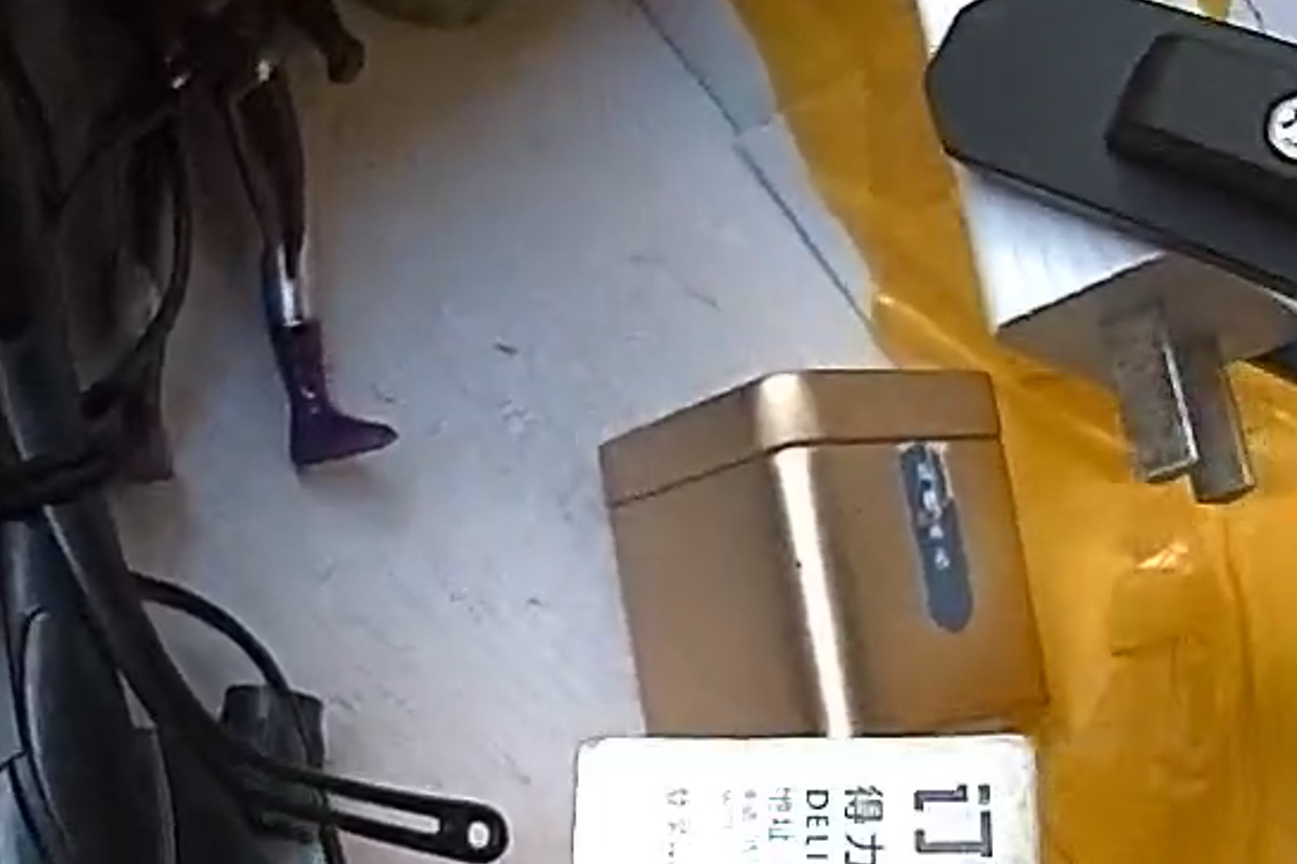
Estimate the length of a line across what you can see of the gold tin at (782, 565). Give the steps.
True size ≈ 5.9 cm
Endpoints: (620, 582), (1024, 541)
Size in the image = sqrt((1024 - 620)^2 + (582 - 541)^2) = 406 px
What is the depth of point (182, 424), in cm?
17.8
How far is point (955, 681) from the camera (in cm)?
20.3
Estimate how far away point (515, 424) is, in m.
0.213
